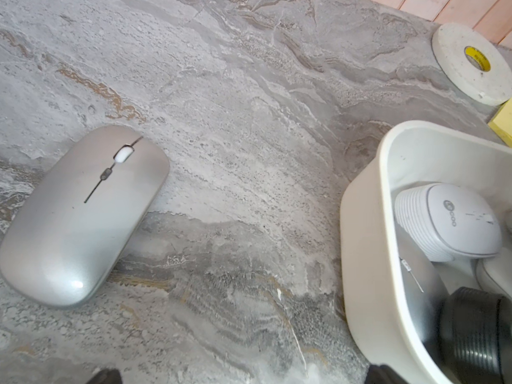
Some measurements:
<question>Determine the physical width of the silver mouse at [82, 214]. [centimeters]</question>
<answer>5.5 cm</answer>
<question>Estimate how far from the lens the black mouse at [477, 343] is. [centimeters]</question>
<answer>16.6 cm</answer>
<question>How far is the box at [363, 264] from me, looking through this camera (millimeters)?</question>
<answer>172 mm</answer>
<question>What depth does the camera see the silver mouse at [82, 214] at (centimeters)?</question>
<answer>15.2 cm</answer>
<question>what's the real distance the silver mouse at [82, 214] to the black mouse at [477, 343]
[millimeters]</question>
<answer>234 mm</answer>
